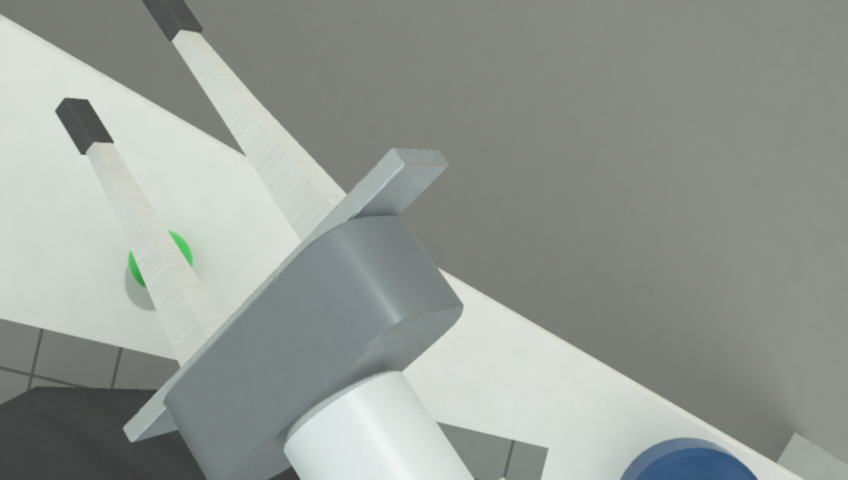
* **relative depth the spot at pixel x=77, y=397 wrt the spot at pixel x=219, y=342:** 35.3 cm
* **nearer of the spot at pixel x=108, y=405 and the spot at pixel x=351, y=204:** the spot at pixel x=351, y=204
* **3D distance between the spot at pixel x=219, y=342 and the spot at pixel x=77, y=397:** 39.3 cm
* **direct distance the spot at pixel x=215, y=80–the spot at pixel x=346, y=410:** 10.7 cm
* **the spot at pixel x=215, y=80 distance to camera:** 31.2 cm
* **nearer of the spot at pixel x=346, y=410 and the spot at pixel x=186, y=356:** the spot at pixel x=346, y=410
